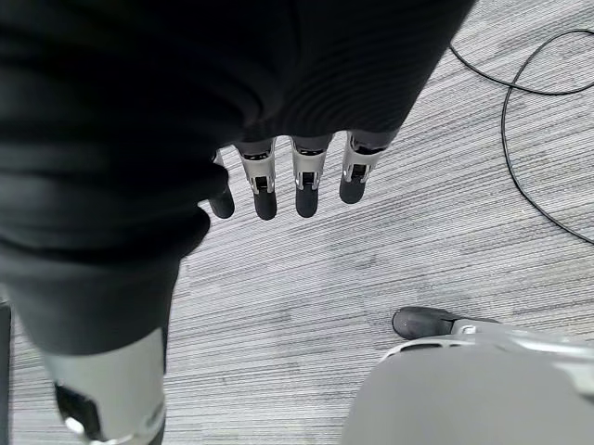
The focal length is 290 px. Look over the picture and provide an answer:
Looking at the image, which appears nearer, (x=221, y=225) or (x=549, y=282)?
(x=549, y=282)

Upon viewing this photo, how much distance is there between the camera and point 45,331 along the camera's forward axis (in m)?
0.05

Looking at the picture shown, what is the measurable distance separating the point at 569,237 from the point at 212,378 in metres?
0.81

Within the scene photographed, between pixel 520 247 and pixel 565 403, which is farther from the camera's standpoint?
pixel 520 247

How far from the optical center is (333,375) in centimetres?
62.6

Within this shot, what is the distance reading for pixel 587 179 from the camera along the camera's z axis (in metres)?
0.51

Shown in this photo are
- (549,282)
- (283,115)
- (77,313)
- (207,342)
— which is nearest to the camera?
(77,313)

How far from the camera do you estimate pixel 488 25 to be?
600mm

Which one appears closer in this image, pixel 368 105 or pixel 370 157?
pixel 368 105

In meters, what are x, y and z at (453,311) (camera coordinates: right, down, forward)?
(0.327, 0.143, 0.561)

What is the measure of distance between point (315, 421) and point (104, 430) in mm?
685

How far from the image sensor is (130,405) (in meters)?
0.06

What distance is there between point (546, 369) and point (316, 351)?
50.7 cm

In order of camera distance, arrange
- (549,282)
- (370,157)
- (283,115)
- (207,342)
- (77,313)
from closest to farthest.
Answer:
(77,313) < (283,115) < (370,157) < (549,282) < (207,342)

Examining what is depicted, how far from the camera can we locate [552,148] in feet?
1.76

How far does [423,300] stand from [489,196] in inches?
9.33

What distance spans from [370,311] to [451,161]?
13.60 inches

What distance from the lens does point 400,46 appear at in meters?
0.06

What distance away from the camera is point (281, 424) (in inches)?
26.10

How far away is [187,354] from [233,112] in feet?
2.71

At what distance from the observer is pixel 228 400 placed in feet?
2.36

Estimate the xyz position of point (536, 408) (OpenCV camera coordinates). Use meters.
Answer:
(0.137, 0.093, 0.155)

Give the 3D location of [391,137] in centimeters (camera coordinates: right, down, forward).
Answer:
(4.2, -3.8, 11.3)
